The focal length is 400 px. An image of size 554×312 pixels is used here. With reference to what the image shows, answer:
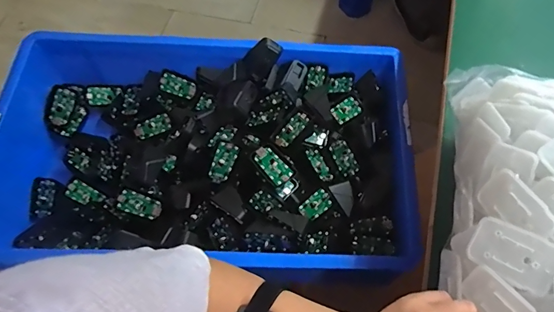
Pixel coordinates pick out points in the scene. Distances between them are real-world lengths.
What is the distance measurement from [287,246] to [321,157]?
0.564ft

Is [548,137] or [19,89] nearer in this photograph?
[548,137]

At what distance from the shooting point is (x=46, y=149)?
0.74m

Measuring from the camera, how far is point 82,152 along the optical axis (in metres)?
0.72

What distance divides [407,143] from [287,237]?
0.24 meters

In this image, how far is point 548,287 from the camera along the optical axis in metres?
0.29

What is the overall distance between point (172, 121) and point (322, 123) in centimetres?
26.2

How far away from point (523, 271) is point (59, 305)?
1.059ft

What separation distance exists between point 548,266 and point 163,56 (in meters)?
0.67

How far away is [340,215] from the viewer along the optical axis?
625 mm

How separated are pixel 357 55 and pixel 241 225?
353 mm

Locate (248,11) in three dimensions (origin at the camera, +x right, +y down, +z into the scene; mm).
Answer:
(-94, -521, 1529)

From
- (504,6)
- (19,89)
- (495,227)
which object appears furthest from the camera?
(19,89)

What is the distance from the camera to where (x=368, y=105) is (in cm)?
73.4

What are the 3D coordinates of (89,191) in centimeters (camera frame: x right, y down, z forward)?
(-30.5, 6.1, 69.9)

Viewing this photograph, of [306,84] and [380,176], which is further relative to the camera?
[306,84]

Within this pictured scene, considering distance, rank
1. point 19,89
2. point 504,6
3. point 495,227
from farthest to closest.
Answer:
point 19,89 → point 504,6 → point 495,227

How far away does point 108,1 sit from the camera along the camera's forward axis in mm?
1542

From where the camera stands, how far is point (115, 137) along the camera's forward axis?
74.9 cm

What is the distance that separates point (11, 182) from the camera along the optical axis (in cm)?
66.7

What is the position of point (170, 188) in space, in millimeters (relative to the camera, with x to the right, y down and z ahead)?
(-164, 53, 651)

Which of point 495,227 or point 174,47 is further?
point 174,47

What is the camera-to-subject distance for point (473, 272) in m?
0.33
